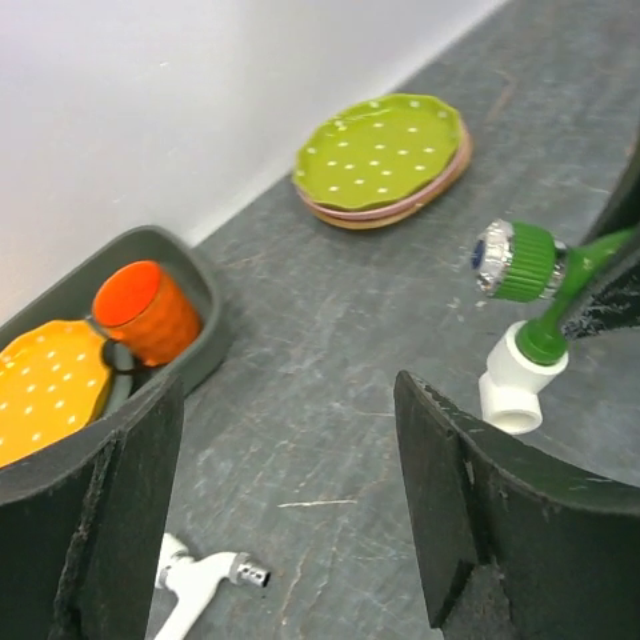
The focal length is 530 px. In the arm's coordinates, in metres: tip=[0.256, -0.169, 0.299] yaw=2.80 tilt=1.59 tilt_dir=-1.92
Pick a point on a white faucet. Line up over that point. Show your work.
White faucet: pixel (191, 579)
Where the gripper would land: (451, 604)
Gap right in the image ≈ -0.189 m
Gap up in the image ≈ 0.028 m
Image right, in the arm's axes = (cos(yaw), sin(yaw)) = (cos(2.80), sin(2.80)) = (-0.942, 0.335)
Image up, in the arm's axes = (-sin(yaw), cos(yaw)) = (-0.335, -0.942)
Move = gap right × image right + gap up × image up = -0.189 × (-0.942, 0.335) + 0.028 × (-0.335, -0.942) = (0.169, -0.090) m
New position = tip + move = (0.256, -0.169) + (0.169, -0.090) = (0.425, -0.259) m
Distance to move = √(0.169² + (-0.090)²) = 0.191 m
Already lined up (within 0.02 m)? 0.191 ≥ 0.02, so no
